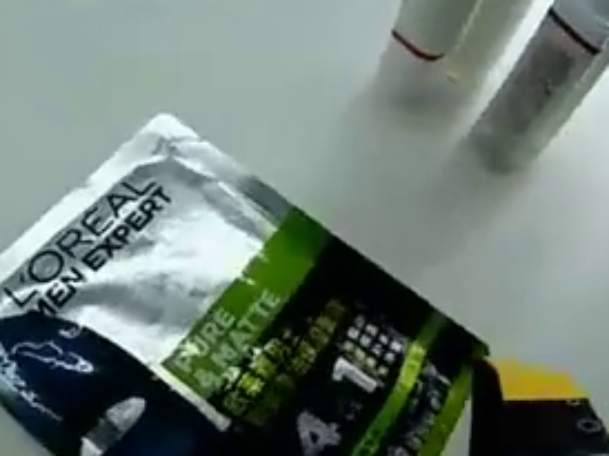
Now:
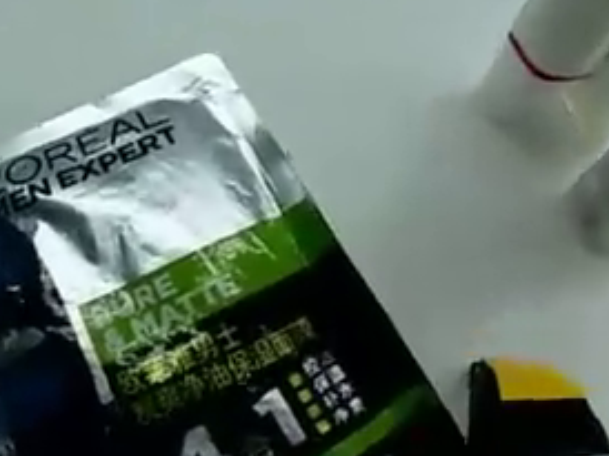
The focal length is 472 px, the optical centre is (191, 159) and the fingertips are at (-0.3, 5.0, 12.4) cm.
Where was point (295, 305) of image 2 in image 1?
[322, 292]
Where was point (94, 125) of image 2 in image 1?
[90, 206]
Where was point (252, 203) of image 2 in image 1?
[254, 228]
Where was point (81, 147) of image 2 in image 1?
[90, 230]
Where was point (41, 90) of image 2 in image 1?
[20, 188]
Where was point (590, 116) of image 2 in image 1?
[471, 78]
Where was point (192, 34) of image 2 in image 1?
[133, 99]
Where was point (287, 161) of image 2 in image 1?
[263, 184]
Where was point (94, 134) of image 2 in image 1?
[95, 214]
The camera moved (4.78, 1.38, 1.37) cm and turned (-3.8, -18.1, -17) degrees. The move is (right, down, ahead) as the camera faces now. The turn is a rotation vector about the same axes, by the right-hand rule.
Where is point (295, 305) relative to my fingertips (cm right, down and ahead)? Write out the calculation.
Same point in image 1: (322, 292)
Lens distortion: small
Without the rotation = (322, 292) rotated by (3.8, 18.1, 17) degrees = (448, 334)
Disparity in x = 448 - 295 = 153 px
Pixels from centre = 448 - 191 = 257 px
Depth = (focal length * move right - pixels from centre * move ahead) / disparity = (472 * 4.78 - 257 * 1.37) / 153 = (2256.16 - 352.09) / 153 = 1904.07 / 153 = 12.4 cm
Right of the camera ≈ 2.9 cm
Down from the camera ≈ 4.1 cm
Offset = (right, down, depth) - fingertips = (2.9, 4.1, 12.4) - (-0.3, 5.0, 12.4) = (3.2, -0.9, 0.0) cm
Between the fingers? maybe
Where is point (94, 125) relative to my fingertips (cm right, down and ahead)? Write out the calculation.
Same point in image 1: (90, 206)
Lens distortion: small
Without the rotation = (90, 206) rotated by (3.8, 18.1, 17) degrees = (234, 165)
Disparity in x = 234 - 94 = 140 px
Pixels from centre = 234 - 191 = 43 px
Depth = (focal length * move right - pixels from centre * move ahead) / disparity = (472 * 4.78 - 43 * 1.37) / 140 = (2256.16 - 58.91) / 140 = 2197.25 / 140 = 15.7 cm
Right of the camera = (x - centre x) * depth / focal length = (94 - 191) * 15.7 / 472 = -3.2 cm
Down from the camera = (y - centre y) * depth / focal length = (125 - 159) * 15.7 / 472 = -1.1 cm
Offset = (right, down, depth) - fingertips = (-3.2, -1.1, 15.7) - (-0.3, 5.0, 12.4) = (-2.9, -6.1, 3.3) cm
Between the fingers? no
